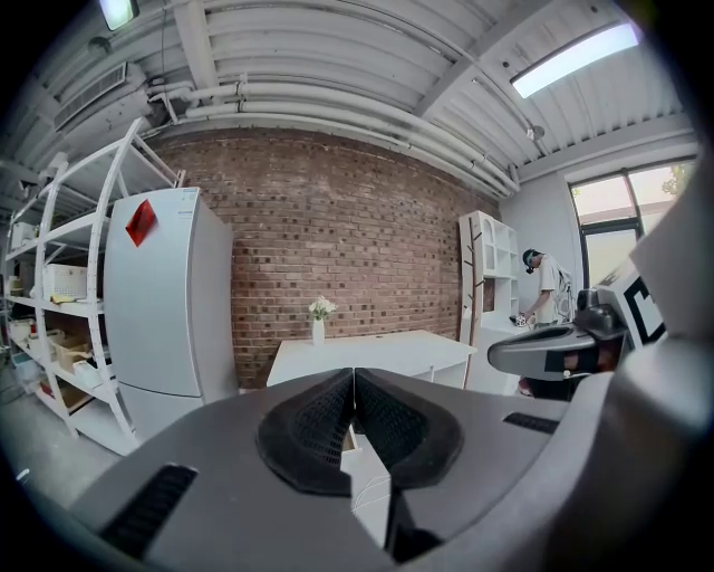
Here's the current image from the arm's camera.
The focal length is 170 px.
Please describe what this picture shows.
The picture shows a wide-angle view past a dark gripper into a room with a brick wall, a refrigerator, shelving, a white table bearing a vase of flowers, and a person near a window.
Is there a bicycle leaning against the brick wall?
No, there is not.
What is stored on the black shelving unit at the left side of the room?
The shelving unit at the left is white rather than black, and it holds assorted boxes and baskets.
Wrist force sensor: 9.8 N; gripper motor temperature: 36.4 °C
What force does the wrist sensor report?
The wrist sensor reports a force of 9.8 N.
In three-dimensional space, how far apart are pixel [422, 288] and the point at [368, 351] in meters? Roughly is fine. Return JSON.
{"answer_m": 0.84}
